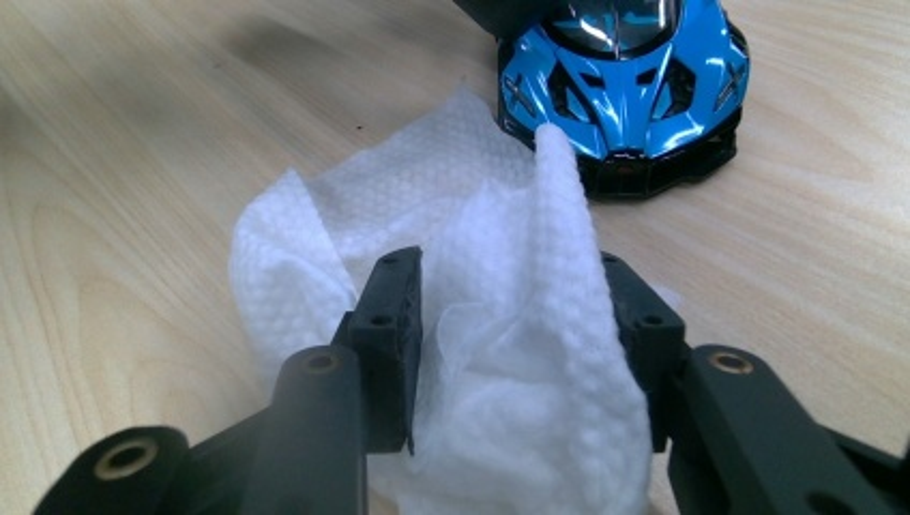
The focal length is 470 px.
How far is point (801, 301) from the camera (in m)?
0.109
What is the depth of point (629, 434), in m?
0.067
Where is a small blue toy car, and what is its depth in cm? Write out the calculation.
Location: (627, 69)
Edge pixels: (498, 98), (741, 98)
Span in the image = 741 − 498 = 243 px
Physical span ≈ 6.2 cm
Depth = focal length × physical span ÷ span in the image = 470 × 6.2 ÷ 243 = 12.0 cm
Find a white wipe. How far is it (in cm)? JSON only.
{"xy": [533, 436], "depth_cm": 7.3}
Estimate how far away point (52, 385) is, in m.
0.118
